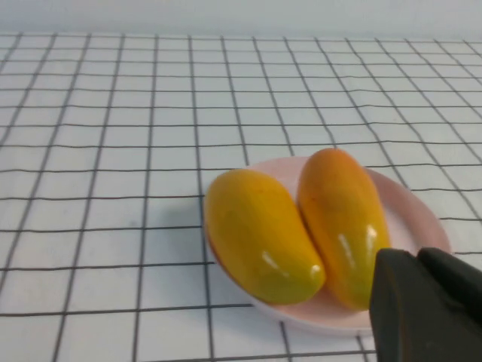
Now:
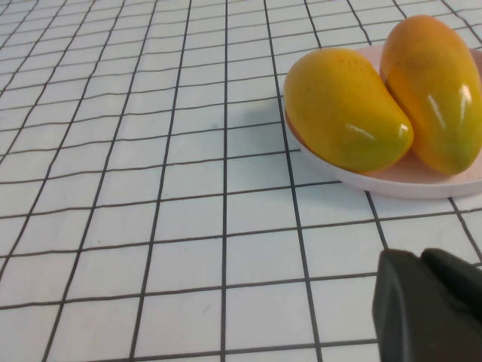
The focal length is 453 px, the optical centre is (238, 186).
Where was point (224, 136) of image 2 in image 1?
[141, 237]
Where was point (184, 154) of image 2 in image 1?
[97, 256]
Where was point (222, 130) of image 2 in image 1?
[140, 229]
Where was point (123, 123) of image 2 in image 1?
[32, 209]
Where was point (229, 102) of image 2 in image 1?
[149, 195]
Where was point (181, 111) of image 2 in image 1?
[98, 201]
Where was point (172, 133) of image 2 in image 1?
[86, 228]
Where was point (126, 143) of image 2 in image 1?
[33, 235]
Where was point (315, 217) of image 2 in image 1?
[230, 348]
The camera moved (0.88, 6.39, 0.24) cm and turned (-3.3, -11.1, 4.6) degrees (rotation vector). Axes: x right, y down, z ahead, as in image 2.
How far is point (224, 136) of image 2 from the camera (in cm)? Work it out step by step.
Same point in image 1: (141, 237)
Lens distortion: small
Without the rotation = (141, 237) rotated by (3.3, 11.1, -4.6) degrees = (234, 214)
Parallax in y = 214 − 136 = 78 px
Pixels from centre = 214 − 186 = 28 px
Depth = (focal length × move down − pixels from centre × move ahead) ÷ parallax = (453 × 6.39 − 28 × 0.24) ÷ 78 = (2894.67 − 6.72) ÷ 78 = 2887.95 ÷ 78 = 37.0 cm
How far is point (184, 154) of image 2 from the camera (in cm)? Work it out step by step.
Same point in image 1: (97, 256)
Lens distortion: small
Without the rotation = (97, 256) rotated by (3.3, 11.1, -4.6) degrees = (194, 234)
Parallax in y = 234 − 154 = 80 px
Pixels from centre = 234 − 186 = 48 px
Depth = (focal length × move down − pixels from centre × move ahead) ÷ parallax = (453 × 6.39 − 48 × 0.24) ÷ 80 = (2894.67 − 11.52) ÷ 80 = 2883.15 ÷ 80 = 36.0 cm
